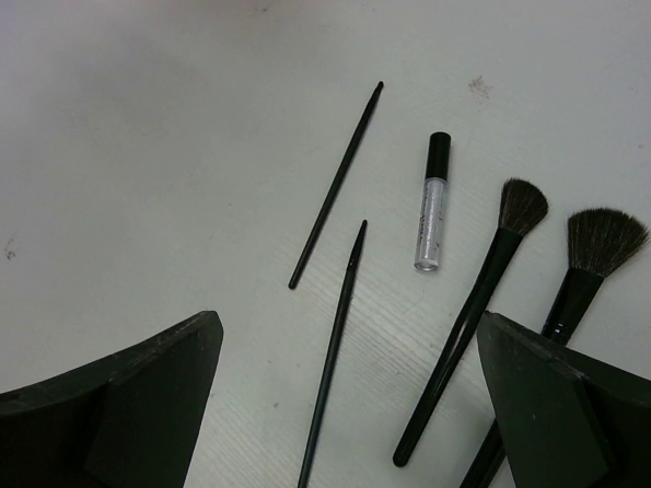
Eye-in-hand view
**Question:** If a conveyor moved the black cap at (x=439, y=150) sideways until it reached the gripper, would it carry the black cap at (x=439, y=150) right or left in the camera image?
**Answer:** left

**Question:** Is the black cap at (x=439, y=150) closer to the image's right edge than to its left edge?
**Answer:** yes

